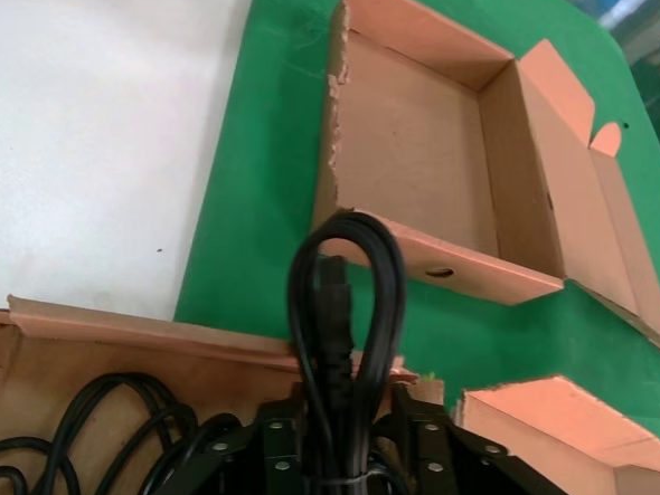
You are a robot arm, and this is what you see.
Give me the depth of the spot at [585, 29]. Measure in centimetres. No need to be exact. 66 cm
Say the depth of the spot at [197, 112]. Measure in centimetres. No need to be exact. 30 cm
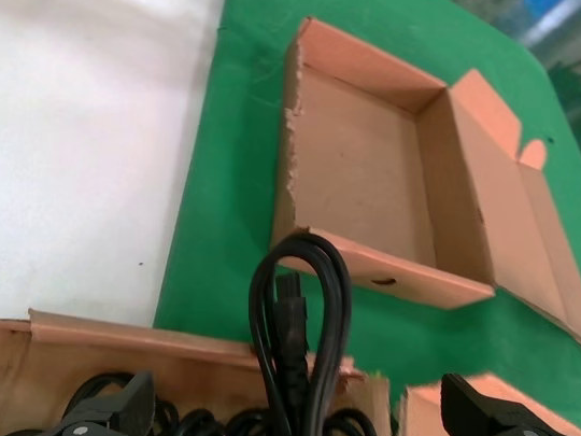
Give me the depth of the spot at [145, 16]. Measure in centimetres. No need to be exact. 38 cm
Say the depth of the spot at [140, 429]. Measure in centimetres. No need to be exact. 13 cm
